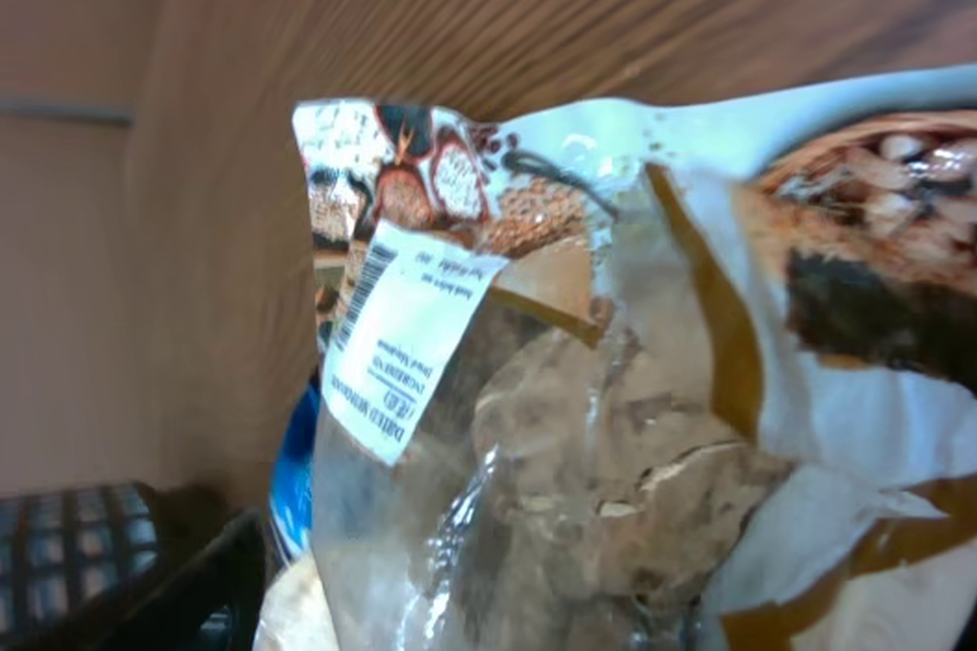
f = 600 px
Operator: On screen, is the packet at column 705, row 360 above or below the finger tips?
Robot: Above
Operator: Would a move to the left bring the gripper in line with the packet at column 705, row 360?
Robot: No
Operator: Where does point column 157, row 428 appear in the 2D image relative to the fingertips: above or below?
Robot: Above
